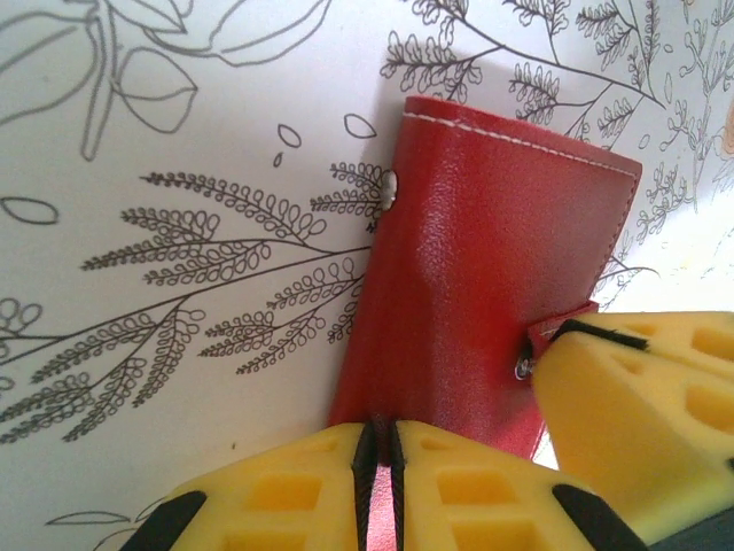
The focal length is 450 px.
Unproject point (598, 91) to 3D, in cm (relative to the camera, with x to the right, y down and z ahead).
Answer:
(5.9, -4.8, 11.5)

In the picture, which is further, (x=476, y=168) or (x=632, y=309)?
(x=632, y=309)

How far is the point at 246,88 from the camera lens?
0.062 m

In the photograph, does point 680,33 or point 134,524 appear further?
point 680,33

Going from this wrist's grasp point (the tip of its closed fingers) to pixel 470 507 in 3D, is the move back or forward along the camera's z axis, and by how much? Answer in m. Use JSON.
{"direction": "back", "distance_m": 0.035}

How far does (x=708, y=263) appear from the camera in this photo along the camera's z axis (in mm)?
231

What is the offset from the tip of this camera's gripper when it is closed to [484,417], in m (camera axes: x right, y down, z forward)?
(0.026, 0.000, 0.015)

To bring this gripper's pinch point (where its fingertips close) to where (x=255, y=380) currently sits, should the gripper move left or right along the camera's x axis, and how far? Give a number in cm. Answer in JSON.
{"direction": "left", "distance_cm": 2.3}

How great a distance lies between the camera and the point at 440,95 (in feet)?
0.274

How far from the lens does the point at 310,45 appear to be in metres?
0.065

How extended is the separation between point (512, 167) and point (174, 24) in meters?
0.058

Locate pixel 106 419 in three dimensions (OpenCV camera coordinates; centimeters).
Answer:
(-3.9, 2.1, 6.6)

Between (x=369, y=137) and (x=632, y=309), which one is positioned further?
(x=632, y=309)

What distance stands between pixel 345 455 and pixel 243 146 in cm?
5.1

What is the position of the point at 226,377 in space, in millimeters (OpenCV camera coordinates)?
(-25, 17, 76)

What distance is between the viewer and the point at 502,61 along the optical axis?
0.091 metres

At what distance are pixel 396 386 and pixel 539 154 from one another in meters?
0.053

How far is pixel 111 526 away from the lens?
7.2cm

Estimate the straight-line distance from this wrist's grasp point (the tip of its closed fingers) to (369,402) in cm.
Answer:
1.1

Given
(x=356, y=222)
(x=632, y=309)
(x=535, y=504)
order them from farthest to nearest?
(x=632, y=309), (x=356, y=222), (x=535, y=504)

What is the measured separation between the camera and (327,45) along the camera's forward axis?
6.7 cm

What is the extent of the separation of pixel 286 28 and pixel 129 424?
0.063 m

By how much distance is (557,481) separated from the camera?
0.064 m

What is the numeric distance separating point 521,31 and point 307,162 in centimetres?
5.5

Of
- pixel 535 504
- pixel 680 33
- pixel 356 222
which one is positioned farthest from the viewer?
pixel 680 33

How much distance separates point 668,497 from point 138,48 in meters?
0.096

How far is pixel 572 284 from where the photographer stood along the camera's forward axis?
4.35 inches
